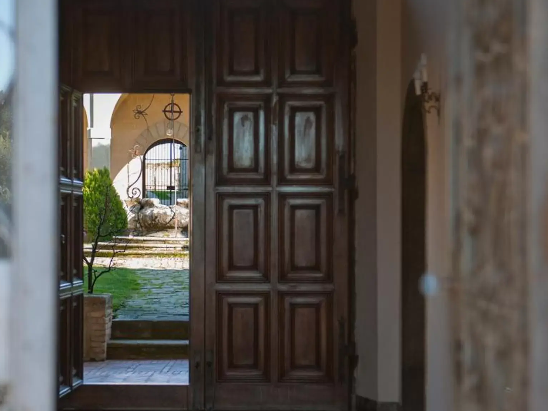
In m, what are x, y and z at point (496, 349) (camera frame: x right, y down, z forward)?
(0.48, 0.31, 2.08)

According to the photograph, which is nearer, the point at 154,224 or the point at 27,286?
the point at 27,286

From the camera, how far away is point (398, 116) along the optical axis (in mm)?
6762

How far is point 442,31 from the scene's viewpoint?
5.25m

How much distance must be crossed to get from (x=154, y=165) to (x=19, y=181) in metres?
23.1

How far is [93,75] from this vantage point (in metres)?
6.95

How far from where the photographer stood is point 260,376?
6.95m

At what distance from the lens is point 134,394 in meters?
6.98

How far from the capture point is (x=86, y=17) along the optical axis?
6.93m

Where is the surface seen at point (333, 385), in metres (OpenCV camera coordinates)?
(0.43, 1.32, 6.92)

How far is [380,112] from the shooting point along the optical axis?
22.2ft

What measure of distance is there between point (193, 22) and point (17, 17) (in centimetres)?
532

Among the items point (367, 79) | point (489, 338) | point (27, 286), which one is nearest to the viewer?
point (27, 286)

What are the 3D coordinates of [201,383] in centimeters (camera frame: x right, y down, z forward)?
(-54, 131, 691)

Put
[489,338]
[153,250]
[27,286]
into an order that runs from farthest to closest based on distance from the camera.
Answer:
[153,250] → [489,338] → [27,286]

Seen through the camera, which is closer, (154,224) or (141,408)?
(141,408)

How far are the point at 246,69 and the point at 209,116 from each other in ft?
1.47

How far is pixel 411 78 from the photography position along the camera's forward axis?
243 inches

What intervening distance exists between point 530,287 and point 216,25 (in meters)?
5.35

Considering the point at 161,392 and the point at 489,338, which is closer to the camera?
the point at 489,338

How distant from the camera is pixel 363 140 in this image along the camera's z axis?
6.87 metres

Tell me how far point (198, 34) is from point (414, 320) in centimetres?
260

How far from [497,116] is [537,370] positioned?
58 centimetres
